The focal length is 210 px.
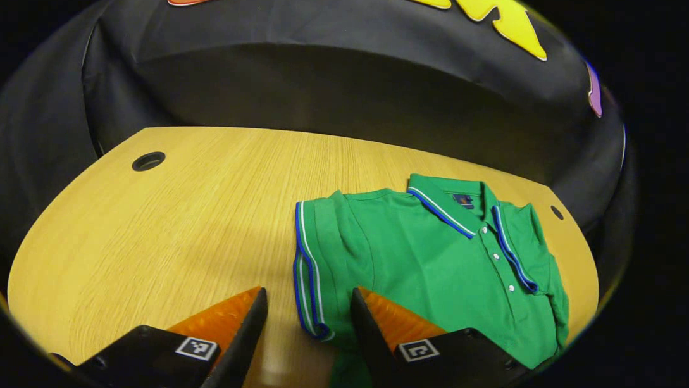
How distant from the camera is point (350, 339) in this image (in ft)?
0.365

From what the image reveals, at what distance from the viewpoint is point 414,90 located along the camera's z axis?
263 mm

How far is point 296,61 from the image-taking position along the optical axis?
0.721ft

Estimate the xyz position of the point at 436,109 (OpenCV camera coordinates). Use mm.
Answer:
(158, -160, 288)

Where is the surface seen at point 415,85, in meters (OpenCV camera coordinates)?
(0.115, -0.188, 0.255)

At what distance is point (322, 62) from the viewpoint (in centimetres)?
22.5

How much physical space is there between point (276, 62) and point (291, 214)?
0.779 ft

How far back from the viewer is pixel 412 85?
256 millimetres

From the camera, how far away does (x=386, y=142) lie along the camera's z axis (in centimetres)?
35.0

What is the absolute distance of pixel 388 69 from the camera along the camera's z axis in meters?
0.236

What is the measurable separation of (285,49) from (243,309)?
0.327m

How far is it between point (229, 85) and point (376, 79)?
0.220 m

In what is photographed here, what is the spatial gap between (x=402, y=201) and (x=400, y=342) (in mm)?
184

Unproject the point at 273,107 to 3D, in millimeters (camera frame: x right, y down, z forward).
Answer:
(-108, -157, 278)

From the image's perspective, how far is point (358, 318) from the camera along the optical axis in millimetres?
111

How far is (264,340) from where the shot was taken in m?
0.103
